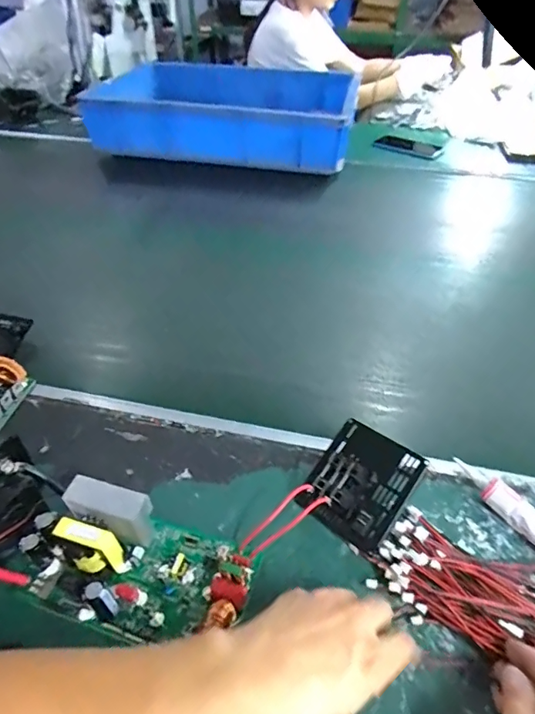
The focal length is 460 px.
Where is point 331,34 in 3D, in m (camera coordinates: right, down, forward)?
(0.198, -1.004, 1.443)

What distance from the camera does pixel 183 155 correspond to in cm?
102.2

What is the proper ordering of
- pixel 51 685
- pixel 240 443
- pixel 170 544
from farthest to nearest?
pixel 240 443 → pixel 170 544 → pixel 51 685

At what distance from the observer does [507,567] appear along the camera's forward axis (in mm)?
393

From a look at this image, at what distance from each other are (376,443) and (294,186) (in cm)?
79.3

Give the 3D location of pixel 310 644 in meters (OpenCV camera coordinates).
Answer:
(0.025, 0.171, 0.275)

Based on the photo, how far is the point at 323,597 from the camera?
12.09 inches

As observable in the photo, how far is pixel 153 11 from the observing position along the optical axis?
149.3 centimetres

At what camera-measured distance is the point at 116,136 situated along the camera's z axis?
3.383ft

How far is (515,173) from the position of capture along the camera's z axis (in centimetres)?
104.3

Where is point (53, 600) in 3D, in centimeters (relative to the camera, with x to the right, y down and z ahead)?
(-17.5, 19.9, 37.9)

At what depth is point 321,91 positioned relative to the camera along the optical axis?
3.866 ft

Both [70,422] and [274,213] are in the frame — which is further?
[274,213]

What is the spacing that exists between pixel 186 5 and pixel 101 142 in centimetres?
150.1

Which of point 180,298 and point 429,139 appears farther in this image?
point 180,298

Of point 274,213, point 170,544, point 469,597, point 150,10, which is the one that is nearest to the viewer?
point 469,597

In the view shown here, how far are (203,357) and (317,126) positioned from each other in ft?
2.52

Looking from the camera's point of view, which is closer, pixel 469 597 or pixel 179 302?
pixel 469 597

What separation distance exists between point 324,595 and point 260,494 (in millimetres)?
153

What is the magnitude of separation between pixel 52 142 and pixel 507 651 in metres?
1.42

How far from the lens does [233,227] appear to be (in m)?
1.14

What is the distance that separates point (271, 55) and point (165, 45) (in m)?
0.50

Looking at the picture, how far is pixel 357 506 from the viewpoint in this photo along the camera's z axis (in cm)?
41.5
